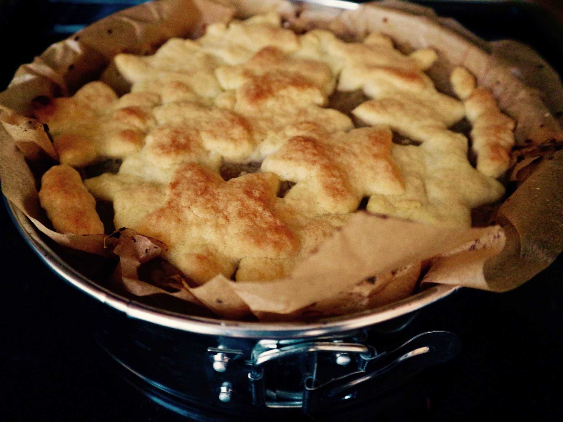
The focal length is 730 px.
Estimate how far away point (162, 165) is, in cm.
37.7
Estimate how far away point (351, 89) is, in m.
0.45
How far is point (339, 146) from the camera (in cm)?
38.9
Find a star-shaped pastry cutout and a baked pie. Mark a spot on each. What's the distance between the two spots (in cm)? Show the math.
Star-shaped pastry cutout: at (218, 222), depth ≈ 34.5 cm
Baked pie: at (271, 147), depth ≈ 39.4 cm
Gap across the image ≈ 4.7 cm
Depth gap = 39.4 − 34.5 = 4.9 cm
Total distance = √(gap across the image² + depth gap²) = √(4.7² + 4.9²) = 6.8 cm
